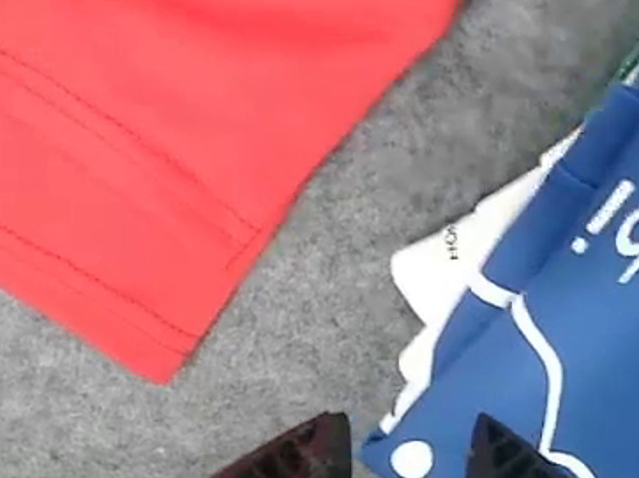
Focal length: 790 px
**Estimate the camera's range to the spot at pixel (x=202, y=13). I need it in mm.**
211 millimetres or so.

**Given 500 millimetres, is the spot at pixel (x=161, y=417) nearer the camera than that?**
yes

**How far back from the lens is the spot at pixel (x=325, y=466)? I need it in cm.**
Somewhere near 11.6 centimetres.

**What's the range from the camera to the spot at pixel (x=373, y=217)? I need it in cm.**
Estimated at 22.2 centimetres.

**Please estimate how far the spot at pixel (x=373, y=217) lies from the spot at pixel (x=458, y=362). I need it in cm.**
Roughly 5.5 centimetres.

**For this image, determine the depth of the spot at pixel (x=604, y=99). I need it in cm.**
The depth is 16.3 centimetres.

